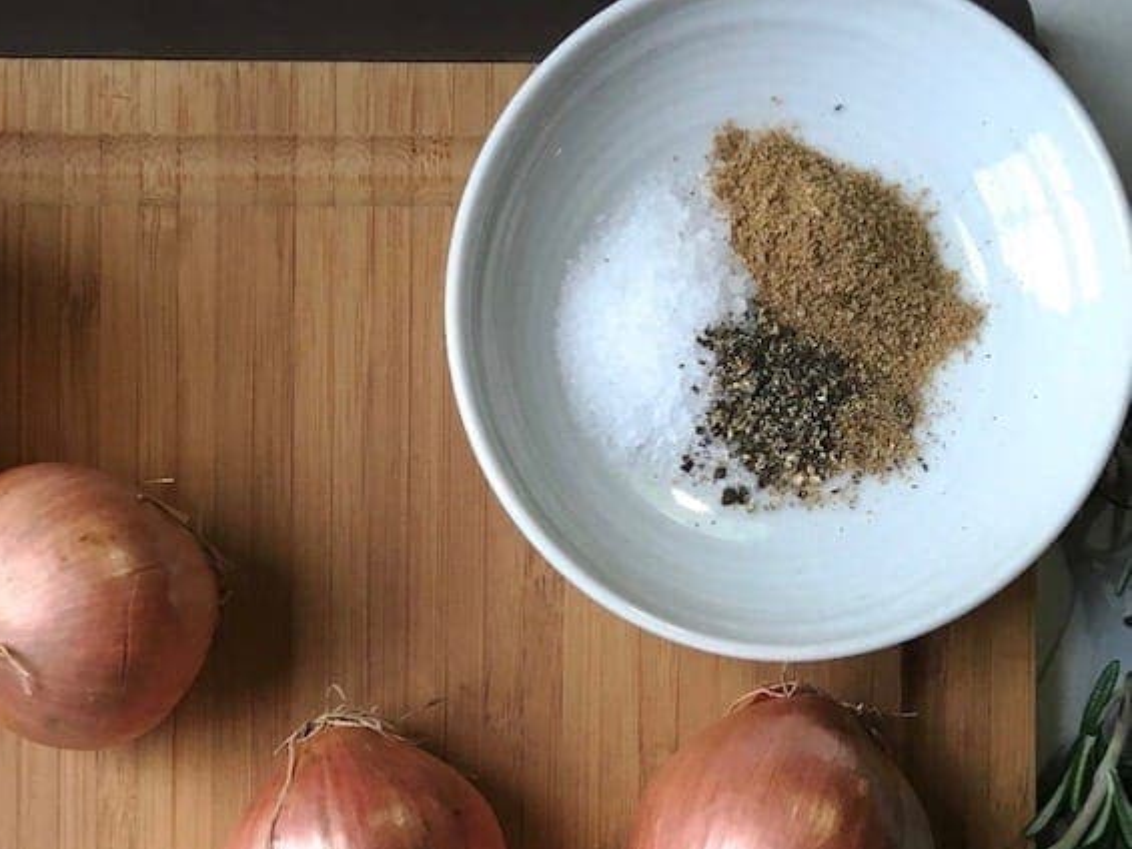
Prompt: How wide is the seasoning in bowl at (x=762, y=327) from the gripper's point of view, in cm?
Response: about 7.6 cm

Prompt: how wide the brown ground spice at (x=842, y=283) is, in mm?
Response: about 53 mm

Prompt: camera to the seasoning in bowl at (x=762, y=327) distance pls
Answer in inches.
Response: about 17.4 in

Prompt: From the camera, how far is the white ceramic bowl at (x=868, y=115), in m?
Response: about 0.448 m

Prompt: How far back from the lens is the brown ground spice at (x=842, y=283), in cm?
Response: about 44.0 cm

